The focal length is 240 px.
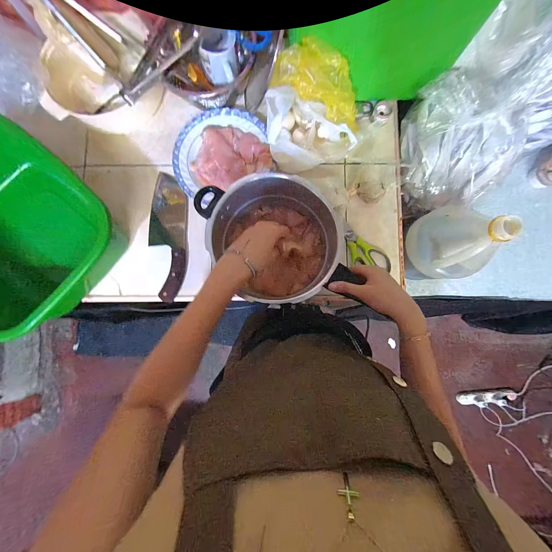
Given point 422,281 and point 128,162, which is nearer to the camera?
point 128,162

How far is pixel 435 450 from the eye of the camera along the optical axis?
0.177 metres

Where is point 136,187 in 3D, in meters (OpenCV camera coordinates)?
(-0.317, -0.202, 0.536)

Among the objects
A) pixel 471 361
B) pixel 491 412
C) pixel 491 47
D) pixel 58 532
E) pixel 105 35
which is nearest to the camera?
pixel 58 532

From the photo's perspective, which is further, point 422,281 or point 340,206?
point 422,281

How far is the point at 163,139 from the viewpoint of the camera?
1.751 ft

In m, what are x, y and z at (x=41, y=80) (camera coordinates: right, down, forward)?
(-0.469, -0.390, 0.471)

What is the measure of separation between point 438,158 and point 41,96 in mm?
803

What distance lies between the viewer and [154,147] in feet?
1.749

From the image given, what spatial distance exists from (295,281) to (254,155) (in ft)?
0.953

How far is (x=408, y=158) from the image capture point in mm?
523

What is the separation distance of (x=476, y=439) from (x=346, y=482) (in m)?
1.727

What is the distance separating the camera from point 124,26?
0.500 meters

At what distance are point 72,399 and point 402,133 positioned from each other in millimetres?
2016

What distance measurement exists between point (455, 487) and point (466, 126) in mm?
574

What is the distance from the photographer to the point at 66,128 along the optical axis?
20.88 inches

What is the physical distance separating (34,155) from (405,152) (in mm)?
839

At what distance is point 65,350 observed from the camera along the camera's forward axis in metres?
1.356

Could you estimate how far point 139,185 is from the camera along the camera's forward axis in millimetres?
537

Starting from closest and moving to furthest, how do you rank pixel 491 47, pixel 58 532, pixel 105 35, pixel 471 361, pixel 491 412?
pixel 58 532, pixel 491 47, pixel 105 35, pixel 491 412, pixel 471 361

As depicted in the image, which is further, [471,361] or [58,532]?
[471,361]

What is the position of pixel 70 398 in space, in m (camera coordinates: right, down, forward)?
(-1.208, 0.723, 1.385)

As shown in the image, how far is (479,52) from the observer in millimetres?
438
